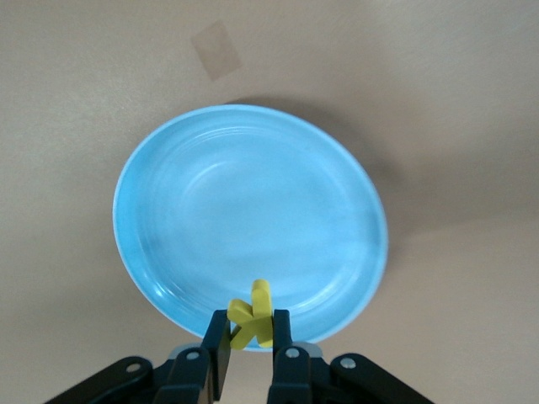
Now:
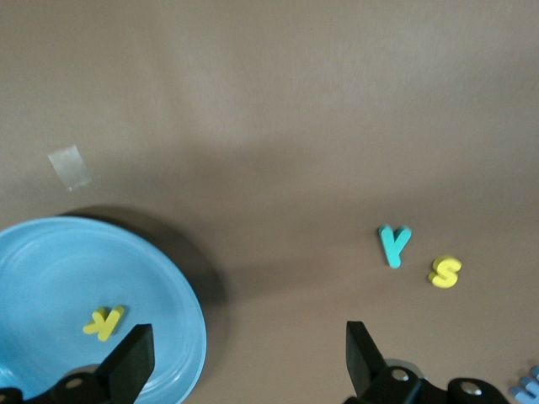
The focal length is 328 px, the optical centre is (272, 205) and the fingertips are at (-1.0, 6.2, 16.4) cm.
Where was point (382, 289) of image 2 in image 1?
out of view
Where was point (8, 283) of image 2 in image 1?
[157, 196]
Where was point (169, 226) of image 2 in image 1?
[334, 116]
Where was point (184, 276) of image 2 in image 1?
[362, 172]
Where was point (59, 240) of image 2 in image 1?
[206, 142]
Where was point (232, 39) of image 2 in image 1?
out of view
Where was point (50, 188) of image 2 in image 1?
[193, 80]
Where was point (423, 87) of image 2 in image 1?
out of view
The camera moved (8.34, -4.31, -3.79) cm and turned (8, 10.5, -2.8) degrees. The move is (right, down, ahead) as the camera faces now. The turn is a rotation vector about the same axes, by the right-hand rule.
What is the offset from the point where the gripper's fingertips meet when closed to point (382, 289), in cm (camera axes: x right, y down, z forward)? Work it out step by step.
Same point in image 1: out of view, so can't triangulate
Depth ≈ 27.2 cm
Right of the camera = (x − centre x) × depth ÷ focal length = (382 − 272) × 27.2 ÷ 328 = 9.1 cm
Down from the camera = (y − centre y) × depth ÷ focal length = (289 − 205) × 27.2 ÷ 328 = 7.0 cm
From the fingertips = (right, down, depth) − fingertips = (9.1, 7.0, 27.2) − (-1.0, 6.2, 16.4) = (10.1, 0.8, 10.8) cm
Would closing now pinch that exact spot? no
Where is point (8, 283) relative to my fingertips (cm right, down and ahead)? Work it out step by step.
Same point in image 1: (157, 196)
Lens distortion: small
Without the rotation = (157, 196) rotated by (-8, -10.5, 2.8) degrees = (83, 236)
Parallax in x = 83 − 8 = 75 px
Pixels from centre = 83 − 272 = -189 px
Depth = (focal length × move right − pixels from centre × move ahead) ÷ parallax = (328 × 8.34 − (-189) × (-3.79)) ÷ 75 = (2735.52 − 716.31) ÷ 75 = 2019.21 ÷ 75 = 26.9 cm
Right of the camera ≈ -21.9 cm
Down from the camera ≈ 6.4 cm
From the fingertips = (right, down, depth) − fingertips = (-21.9, 6.4, 26.9) − (-1.0, 6.2, 16.4) = (-20.9, 0.2, 10.5) cm
Would closing now pinch that exact spot? no
